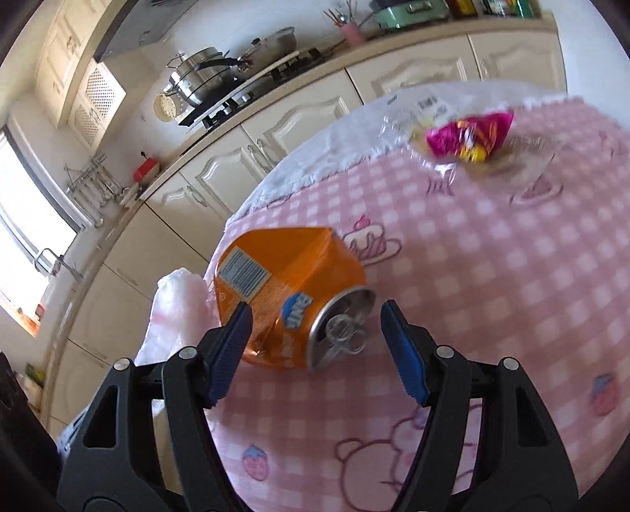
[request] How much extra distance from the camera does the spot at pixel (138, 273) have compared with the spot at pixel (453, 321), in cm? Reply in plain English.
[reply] With the spot at pixel (453, 321) set to zero depth, the spot at pixel (138, 273) sits at 90.3 cm.
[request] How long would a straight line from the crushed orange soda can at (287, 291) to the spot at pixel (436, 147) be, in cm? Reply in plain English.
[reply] distance from the crushed orange soda can at (287, 291) to the spot at pixel (436, 147) is roughly 18.2 cm
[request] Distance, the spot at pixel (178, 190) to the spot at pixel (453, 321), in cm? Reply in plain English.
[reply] The real-world distance between the spot at pixel (178, 190) and the spot at pixel (453, 321) is approximately 122.8 cm.
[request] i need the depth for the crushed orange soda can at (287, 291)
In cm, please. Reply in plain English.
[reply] The distance from the camera to the crushed orange soda can at (287, 291) is 12.7 cm.
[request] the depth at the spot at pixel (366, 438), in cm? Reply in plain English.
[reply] The camera sees the spot at pixel (366, 438) at a depth of 9.2 cm.
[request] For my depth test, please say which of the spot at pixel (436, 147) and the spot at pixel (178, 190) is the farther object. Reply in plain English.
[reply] Given the spot at pixel (436, 147) and the spot at pixel (178, 190), the farther one from the lens is the spot at pixel (178, 190).
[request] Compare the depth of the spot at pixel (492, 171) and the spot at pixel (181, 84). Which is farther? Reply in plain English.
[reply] Checking the spot at pixel (492, 171) against the spot at pixel (181, 84), the farther from the camera turns out to be the spot at pixel (181, 84).
